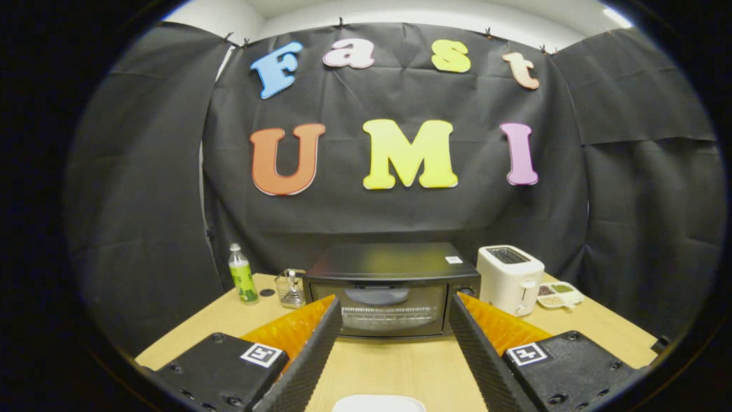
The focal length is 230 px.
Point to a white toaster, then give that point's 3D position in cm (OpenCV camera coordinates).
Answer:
(509, 278), at (30.7, 18.0, 40.0)

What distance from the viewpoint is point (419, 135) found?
0.828m

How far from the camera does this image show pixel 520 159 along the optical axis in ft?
2.478

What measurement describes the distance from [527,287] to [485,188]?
19.24 inches

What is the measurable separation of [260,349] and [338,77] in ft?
3.510

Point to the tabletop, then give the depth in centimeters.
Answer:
(398, 367), 32.5 centimeters

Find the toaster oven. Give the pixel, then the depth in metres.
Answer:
(392,291), 0.360 metres

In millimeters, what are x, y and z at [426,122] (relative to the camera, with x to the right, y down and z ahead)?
(232, -387, 836)

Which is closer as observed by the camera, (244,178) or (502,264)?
(502,264)

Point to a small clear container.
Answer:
(290,288)

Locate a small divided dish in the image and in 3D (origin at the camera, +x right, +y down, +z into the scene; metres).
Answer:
[558,295], at (0.540, 0.292, 0.428)

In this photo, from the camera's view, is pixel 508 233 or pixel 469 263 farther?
pixel 508 233

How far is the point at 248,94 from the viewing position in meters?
0.855

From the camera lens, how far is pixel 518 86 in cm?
79.2

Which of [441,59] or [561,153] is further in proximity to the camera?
[441,59]

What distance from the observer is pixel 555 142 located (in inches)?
29.75

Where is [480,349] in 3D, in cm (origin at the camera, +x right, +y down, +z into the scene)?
(4.9, 7.5, 7.4)

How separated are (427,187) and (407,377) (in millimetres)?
679

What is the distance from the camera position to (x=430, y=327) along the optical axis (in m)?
0.383

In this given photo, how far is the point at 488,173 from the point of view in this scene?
770mm

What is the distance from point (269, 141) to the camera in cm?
83.4

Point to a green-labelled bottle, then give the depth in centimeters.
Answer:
(244, 274), 54.0 centimeters

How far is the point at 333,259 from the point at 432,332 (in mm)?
274
